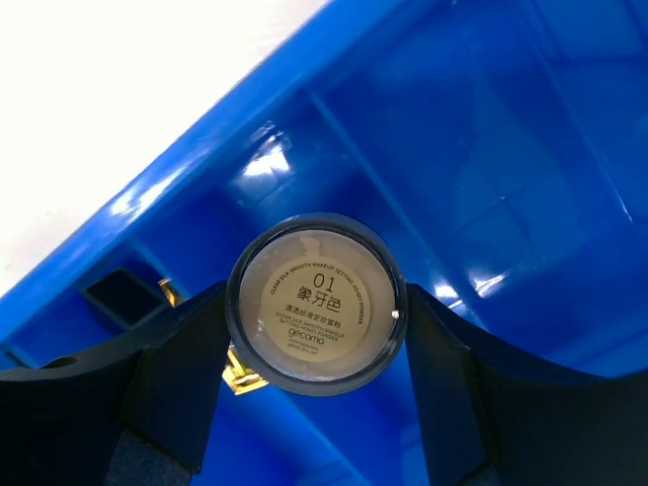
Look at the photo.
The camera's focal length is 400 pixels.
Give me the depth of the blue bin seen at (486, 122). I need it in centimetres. Roughly 17.3 centimetres.
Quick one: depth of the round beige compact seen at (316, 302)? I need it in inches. Around 4.8 inches.
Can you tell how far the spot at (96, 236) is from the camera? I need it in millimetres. Roughly 118 millimetres.
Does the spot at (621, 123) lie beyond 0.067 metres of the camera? Yep.
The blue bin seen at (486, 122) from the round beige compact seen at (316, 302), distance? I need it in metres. It's about 0.113 metres.
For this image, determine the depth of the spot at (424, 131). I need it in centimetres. It's roughly 17.6 centimetres from the lens.
